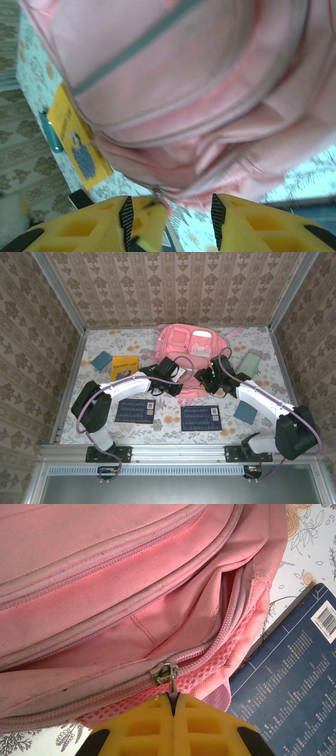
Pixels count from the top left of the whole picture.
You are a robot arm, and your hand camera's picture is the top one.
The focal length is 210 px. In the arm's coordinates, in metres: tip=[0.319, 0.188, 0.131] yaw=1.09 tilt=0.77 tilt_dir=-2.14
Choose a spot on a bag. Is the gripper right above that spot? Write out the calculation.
Bag: at (173, 89)
Spot straight below the gripper: (238, 152)
Error right in the image: about -0.053 m
Error up in the image: about 0.037 m
Image right, in the arm's axes = (cos(yaw), sin(yaw)) = (cos(1.09), sin(1.09)) = (0.462, 0.887)
Image up, in the arm's axes = (-sin(yaw), cos(yaw)) = (-0.887, 0.462)
Move = error right * image right + error up * image up = -0.053 * (0.462, 0.887) + 0.037 * (-0.887, 0.462) = (-0.057, -0.030) m
New position = tip + move = (0.319, 0.188) + (-0.057, -0.030) = (0.262, 0.158) m
Length of the move = sqrt((-0.057)^2 + (-0.030)^2) = 0.064 m
Lined up (within 0.02 m)? 0.064 >= 0.02, so no
